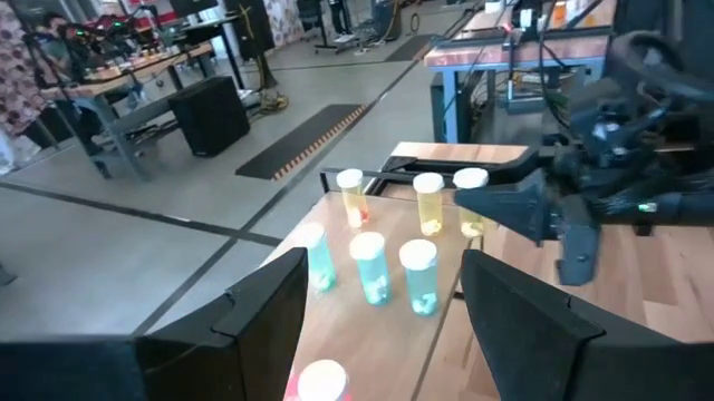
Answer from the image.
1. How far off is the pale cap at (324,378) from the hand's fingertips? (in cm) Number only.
12.1
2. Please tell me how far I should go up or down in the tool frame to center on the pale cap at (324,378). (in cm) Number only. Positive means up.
-10.3
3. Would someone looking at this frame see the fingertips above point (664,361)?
yes
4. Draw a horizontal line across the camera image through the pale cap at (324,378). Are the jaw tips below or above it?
above
